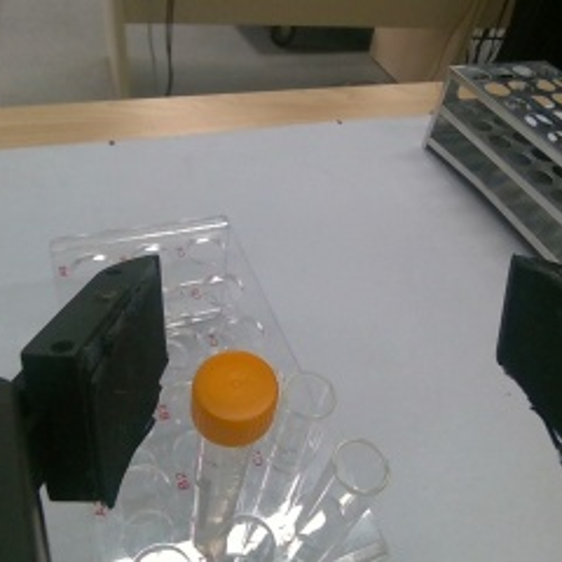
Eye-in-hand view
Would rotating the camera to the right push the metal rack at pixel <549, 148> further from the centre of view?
no
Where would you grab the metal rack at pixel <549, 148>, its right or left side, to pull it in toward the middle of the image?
left
